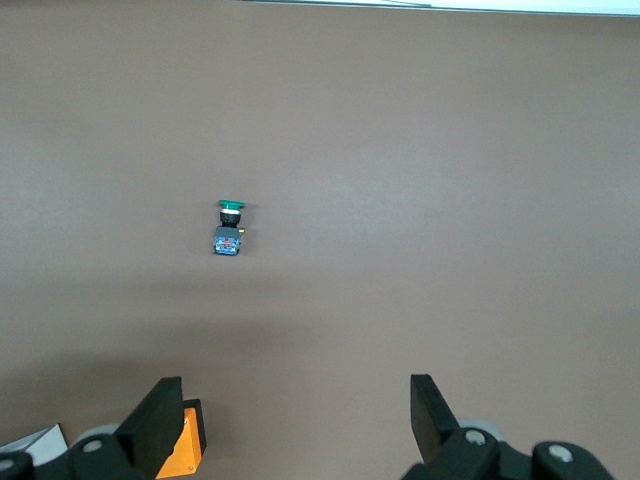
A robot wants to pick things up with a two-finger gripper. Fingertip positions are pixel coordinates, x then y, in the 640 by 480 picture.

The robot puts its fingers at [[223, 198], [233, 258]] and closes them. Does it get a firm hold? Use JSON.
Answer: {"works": true}

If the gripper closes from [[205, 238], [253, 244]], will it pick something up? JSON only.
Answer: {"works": true}

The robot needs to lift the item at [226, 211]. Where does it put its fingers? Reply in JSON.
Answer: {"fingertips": [[213, 225], [251, 231]]}

